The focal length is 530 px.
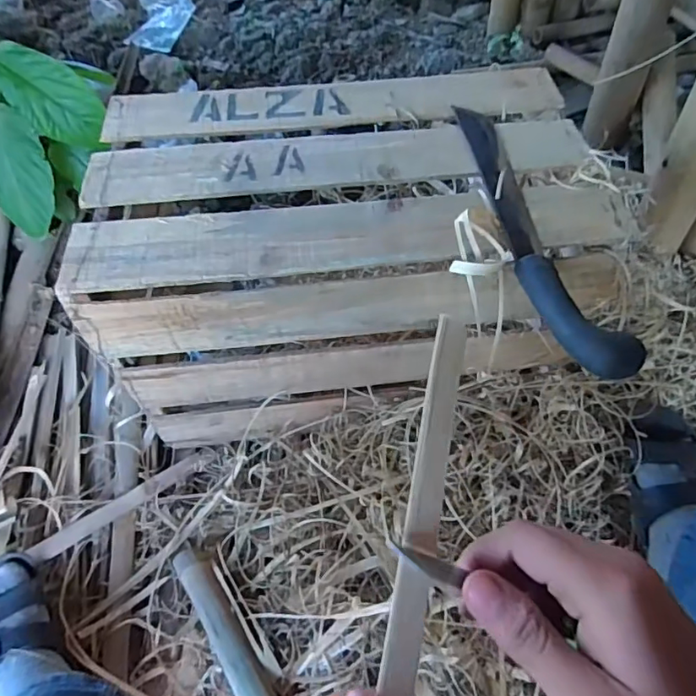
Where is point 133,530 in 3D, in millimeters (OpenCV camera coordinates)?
(-298, 255, 734)

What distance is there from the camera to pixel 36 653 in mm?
592

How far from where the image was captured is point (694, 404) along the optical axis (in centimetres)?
67.5

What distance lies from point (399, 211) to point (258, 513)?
44.6 cm

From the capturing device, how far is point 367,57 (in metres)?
1.414

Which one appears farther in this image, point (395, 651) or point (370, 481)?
point (370, 481)

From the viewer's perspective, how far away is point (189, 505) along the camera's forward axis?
75.9 centimetres

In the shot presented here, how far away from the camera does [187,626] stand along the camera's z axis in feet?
2.224

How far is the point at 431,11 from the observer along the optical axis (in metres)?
1.545

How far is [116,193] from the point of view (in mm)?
586

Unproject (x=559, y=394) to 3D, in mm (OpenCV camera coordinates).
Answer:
(274, 61, 682)

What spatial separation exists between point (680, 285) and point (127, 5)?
1626 mm

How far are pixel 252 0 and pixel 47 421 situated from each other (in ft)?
4.632

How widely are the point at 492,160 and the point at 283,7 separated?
1.299 m

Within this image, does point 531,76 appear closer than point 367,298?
No

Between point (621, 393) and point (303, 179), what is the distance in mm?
490

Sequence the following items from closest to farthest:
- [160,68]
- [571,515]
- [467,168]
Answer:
[467,168] → [571,515] → [160,68]

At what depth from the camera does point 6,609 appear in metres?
0.614

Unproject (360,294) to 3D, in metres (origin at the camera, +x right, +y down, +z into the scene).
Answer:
(0.013, -0.057, 0.558)

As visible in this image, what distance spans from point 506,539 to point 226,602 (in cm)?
53.3

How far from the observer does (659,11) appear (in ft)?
3.253

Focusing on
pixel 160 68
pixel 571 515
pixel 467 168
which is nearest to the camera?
pixel 467 168

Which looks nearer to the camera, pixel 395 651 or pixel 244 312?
pixel 395 651
